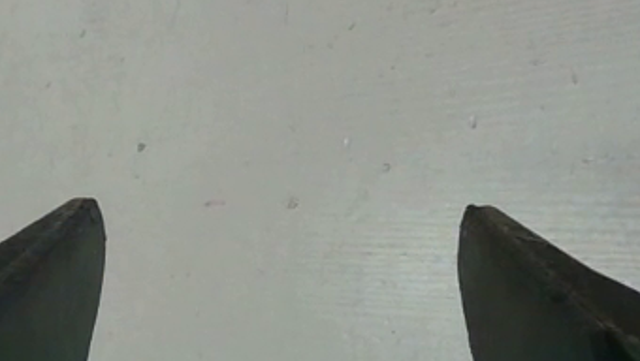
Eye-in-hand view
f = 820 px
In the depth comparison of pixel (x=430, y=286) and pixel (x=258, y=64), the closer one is pixel (x=430, y=286).
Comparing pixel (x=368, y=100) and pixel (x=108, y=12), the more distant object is pixel (x=108, y=12).
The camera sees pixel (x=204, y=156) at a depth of 36.7 centimeters.
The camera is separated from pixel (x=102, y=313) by 37.9 centimeters.
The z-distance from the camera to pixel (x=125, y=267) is 37.7 centimeters.
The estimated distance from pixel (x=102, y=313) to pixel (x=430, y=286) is 16.3 centimeters.
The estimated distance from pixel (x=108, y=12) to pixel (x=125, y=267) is 13.9 centimeters.
